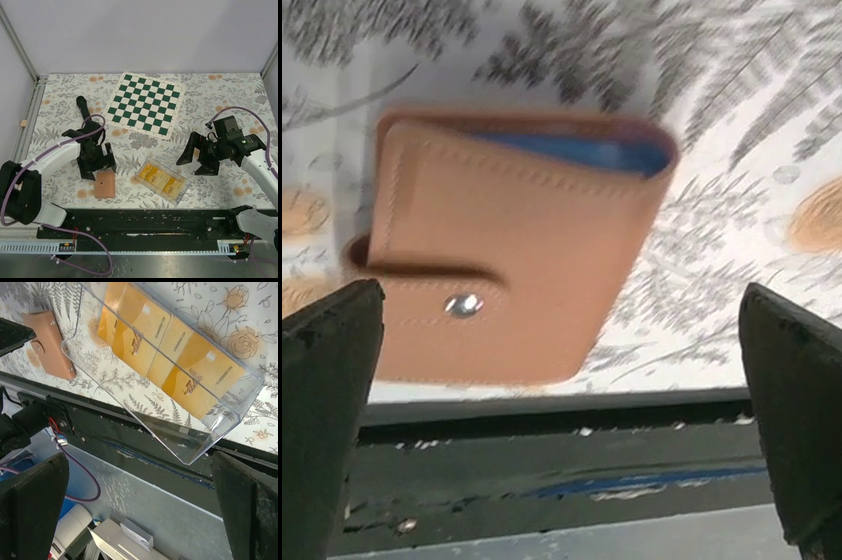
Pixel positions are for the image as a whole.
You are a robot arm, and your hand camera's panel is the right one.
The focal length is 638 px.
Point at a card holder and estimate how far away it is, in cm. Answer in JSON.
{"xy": [504, 250], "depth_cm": 16.7}
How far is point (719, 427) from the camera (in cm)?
32.6
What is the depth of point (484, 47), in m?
0.14
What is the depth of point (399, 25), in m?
0.14
